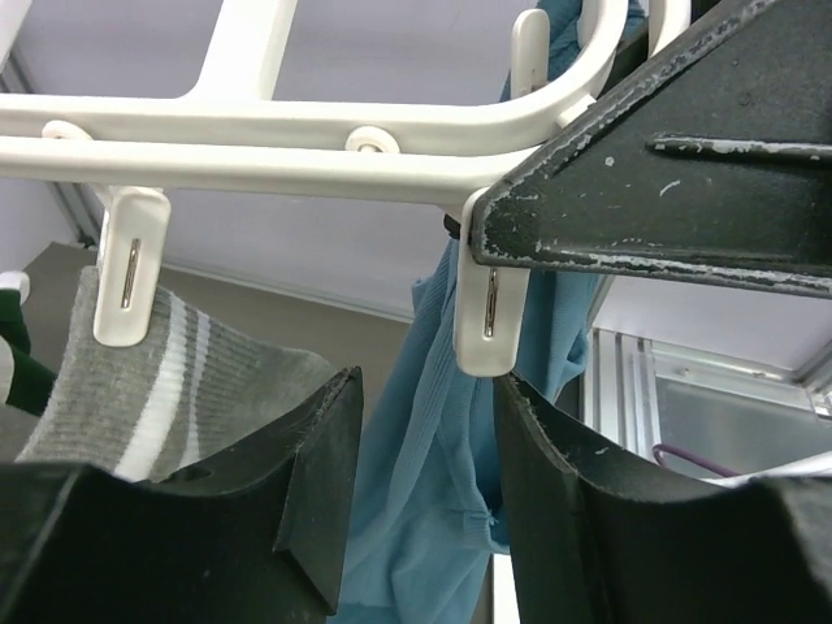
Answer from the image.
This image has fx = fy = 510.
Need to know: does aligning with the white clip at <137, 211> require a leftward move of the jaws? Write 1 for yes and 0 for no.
1
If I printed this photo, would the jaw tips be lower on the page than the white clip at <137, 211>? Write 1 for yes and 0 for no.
1
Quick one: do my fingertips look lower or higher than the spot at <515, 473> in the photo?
higher
